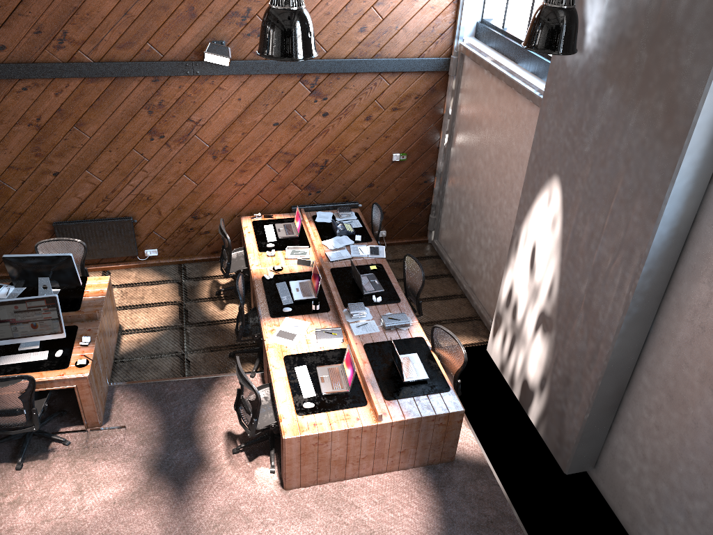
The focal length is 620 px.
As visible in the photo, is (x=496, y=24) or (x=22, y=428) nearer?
(x=22, y=428)

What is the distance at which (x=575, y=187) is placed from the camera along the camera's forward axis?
546 centimetres

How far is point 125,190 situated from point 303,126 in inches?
100

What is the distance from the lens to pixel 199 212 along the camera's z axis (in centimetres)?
871

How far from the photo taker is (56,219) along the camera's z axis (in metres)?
8.26

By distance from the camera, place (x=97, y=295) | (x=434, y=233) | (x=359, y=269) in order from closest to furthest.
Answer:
(x=97, y=295) < (x=359, y=269) < (x=434, y=233)

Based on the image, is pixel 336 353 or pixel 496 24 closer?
pixel 336 353

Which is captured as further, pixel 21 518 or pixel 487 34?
pixel 487 34

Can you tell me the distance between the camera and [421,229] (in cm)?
980

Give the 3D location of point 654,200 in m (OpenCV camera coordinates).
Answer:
(2.18, -0.49, 4.52)

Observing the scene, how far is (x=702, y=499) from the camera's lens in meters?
4.78

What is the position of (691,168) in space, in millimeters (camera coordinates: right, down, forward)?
(2327, -690, 4295)

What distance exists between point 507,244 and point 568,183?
2006 millimetres

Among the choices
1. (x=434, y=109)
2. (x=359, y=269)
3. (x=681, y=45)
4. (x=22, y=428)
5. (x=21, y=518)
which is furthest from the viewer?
(x=434, y=109)

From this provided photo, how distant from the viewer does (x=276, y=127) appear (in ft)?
27.2

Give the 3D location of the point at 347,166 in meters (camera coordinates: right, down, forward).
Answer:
(-0.13, -1.46, 8.87)

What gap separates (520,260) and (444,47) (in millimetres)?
3384

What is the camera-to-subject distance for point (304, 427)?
5.60m

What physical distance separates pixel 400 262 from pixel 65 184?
4.74 meters

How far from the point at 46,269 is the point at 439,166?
17.8 feet

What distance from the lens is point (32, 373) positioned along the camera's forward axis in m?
5.98

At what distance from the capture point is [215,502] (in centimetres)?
574

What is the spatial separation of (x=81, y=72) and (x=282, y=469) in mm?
5135
